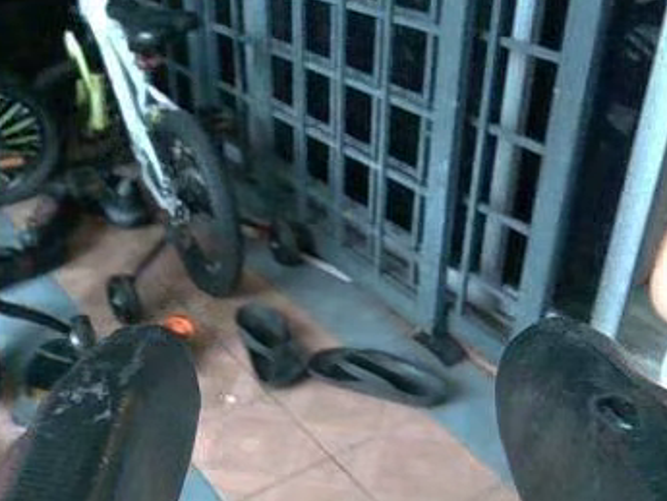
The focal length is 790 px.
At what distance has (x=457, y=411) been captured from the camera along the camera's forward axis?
4.019 feet

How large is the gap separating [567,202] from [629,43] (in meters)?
0.235

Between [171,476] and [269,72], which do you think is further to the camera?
[269,72]

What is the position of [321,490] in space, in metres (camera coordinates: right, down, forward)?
(-0.017, 0.342, 1.093)

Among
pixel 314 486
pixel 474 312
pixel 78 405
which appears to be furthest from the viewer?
pixel 474 312

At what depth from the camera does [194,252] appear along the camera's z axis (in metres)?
1.489

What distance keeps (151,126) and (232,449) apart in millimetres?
675

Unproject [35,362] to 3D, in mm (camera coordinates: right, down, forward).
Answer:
(-507, 191, 1296)

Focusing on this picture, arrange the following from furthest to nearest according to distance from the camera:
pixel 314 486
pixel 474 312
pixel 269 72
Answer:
pixel 269 72
pixel 474 312
pixel 314 486

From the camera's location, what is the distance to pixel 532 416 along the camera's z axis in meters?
0.092

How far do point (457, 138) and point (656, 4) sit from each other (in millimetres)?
320

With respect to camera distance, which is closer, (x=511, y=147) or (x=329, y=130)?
(x=511, y=147)

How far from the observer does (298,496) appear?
3.561ft

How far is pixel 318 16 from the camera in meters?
1.457

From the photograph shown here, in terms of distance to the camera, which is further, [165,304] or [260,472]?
[165,304]

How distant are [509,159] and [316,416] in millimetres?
493

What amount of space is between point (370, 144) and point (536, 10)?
1.320 feet

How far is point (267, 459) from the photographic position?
1141 mm

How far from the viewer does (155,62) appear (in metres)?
1.508

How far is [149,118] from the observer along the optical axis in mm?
1524

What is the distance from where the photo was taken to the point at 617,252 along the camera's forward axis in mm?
1227

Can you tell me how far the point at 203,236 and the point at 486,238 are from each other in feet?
1.722

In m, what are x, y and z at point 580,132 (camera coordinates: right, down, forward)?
(0.333, -0.158, 1.094)
